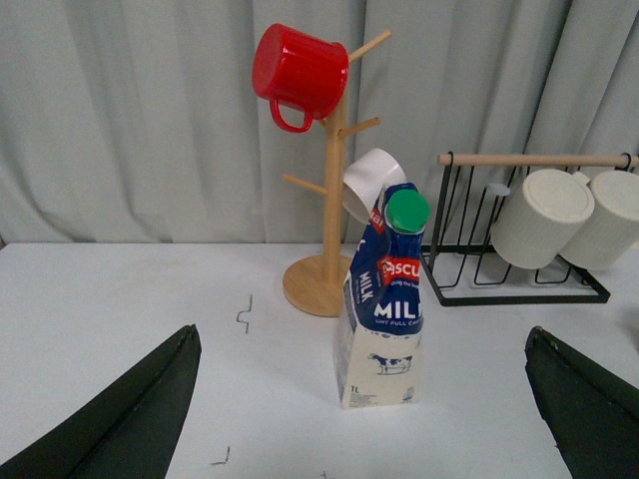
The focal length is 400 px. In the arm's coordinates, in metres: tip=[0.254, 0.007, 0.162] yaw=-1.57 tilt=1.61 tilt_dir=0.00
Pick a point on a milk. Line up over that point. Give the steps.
Milk: at (384, 310)
Spot straight below the gripper: below the image
Error right in the image ≈ 0.045 m
Error up in the image ≈ 0.162 m
Image right, in the arm's axes = (cos(yaw), sin(yaw)) = (cos(-1.57), sin(-1.57)) = (0.001, -1.000)
Image up, in the arm's axes = (-sin(yaw), cos(yaw)) = (1.000, 0.001)
Move = error right × image right + error up × image up = 0.045 × (0.001, -1.000) + 0.162 × (1.000, 0.001) = (0.162, -0.045) m
Target = tip + move = (0.254, 0.007) + (0.162, -0.045) = (0.416, -0.038) m
Distance to move = √(0.162² + (-0.045)²) = 0.168 m
Lined up already (within 0.02 m)? 0.168 ≥ 0.02, so no
